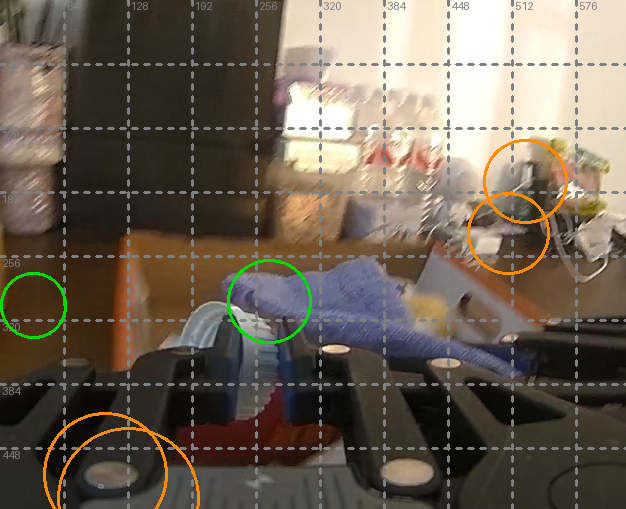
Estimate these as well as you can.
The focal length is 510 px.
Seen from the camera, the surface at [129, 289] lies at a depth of 35.1 centimetres.
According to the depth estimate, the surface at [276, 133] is 63.2 centimetres from the camera.
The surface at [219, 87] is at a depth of 59.6 centimetres.
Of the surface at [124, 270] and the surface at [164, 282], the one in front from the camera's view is the surface at [124, 270].
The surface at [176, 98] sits 58.6 centimetres from the camera.
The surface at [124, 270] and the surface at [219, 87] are 31.5 centimetres apart.
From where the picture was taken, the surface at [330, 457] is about 25.9 centimetres away.
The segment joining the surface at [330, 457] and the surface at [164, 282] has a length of 27.4 centimetres.
